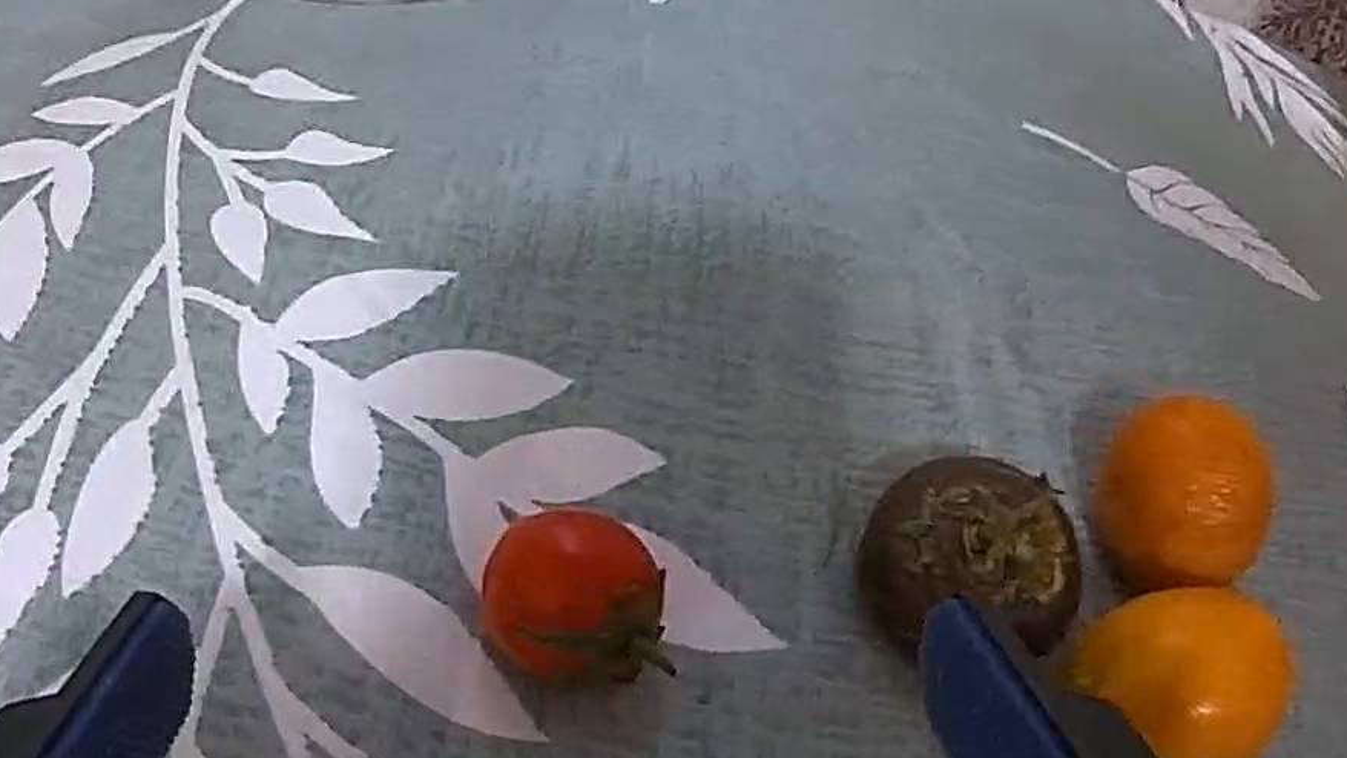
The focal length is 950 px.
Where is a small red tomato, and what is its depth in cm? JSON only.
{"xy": [571, 580], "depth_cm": 13.3}
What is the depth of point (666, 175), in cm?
23.3
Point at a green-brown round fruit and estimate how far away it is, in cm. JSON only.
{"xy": [981, 531], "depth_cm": 14.3}
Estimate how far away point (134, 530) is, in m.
0.151
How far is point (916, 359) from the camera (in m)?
0.195
